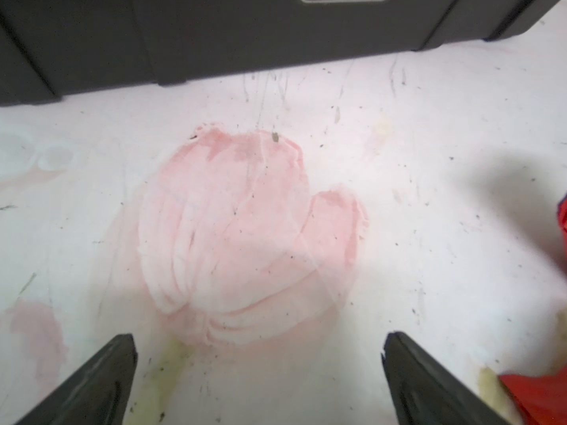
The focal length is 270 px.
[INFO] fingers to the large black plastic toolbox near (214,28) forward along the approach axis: 94 millimeters
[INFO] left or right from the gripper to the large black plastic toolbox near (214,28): left
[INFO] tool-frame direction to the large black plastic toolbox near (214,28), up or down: up
